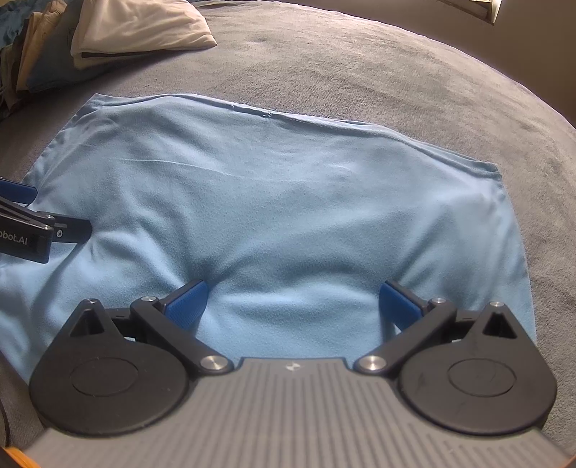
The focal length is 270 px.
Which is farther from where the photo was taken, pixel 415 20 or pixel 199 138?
pixel 415 20

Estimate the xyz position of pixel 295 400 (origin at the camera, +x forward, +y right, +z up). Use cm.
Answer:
(4.7, 0.1, -3.5)

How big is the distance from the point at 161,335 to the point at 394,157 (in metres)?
0.194

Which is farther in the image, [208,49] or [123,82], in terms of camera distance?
[208,49]

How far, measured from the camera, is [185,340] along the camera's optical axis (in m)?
0.066

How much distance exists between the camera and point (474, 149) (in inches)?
8.81

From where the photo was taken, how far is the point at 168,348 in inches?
2.56

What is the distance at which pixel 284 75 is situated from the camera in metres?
0.274

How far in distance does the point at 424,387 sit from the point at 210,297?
110mm

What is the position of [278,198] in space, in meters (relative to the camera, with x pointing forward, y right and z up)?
(0.166, -0.009, 0.018)

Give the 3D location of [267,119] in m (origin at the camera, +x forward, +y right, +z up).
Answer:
(0.215, -0.022, 0.091)

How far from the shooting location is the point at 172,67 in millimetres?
292

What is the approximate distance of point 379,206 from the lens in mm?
168

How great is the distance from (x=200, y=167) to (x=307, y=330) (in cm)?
13.0

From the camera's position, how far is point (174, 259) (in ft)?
0.456

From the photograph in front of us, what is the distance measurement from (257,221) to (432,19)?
143.6 cm

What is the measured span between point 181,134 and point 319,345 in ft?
0.601

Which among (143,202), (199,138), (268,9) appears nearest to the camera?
(143,202)

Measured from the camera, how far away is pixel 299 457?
0.032 m

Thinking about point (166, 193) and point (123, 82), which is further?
point (123, 82)

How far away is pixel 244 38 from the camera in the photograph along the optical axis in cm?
36.7

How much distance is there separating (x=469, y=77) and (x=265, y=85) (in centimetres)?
40.9

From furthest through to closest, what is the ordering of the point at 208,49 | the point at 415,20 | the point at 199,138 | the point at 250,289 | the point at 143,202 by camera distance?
the point at 415,20 > the point at 208,49 > the point at 199,138 > the point at 143,202 > the point at 250,289
